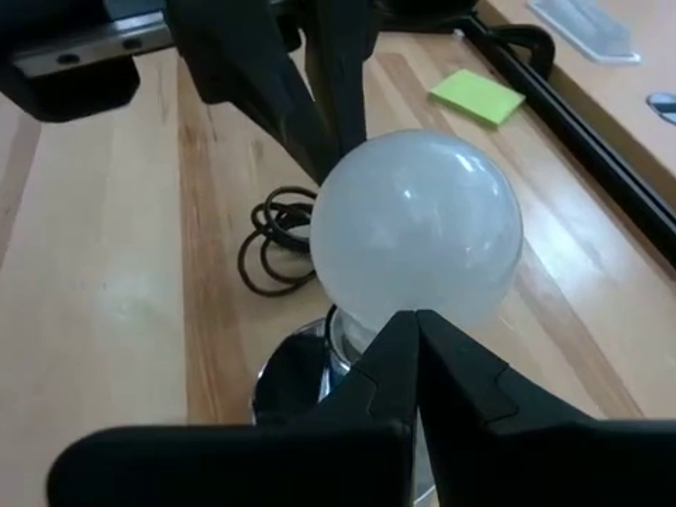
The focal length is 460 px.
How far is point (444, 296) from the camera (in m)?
0.134
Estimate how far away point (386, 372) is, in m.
0.074
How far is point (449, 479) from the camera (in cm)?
7.7
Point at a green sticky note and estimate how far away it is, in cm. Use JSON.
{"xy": [476, 97], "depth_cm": 44.6}
